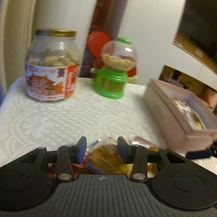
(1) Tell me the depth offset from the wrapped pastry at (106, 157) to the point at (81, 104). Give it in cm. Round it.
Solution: 13 centimetres.
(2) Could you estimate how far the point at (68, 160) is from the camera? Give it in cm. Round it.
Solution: 8 centimetres.
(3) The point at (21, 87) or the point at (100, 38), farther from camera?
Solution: The point at (100, 38).
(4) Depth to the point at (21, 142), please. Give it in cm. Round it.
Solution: 15 centimetres.
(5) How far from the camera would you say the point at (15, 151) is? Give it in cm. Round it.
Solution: 13 centimetres.
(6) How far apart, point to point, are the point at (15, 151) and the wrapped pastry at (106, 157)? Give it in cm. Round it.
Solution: 13 centimetres.
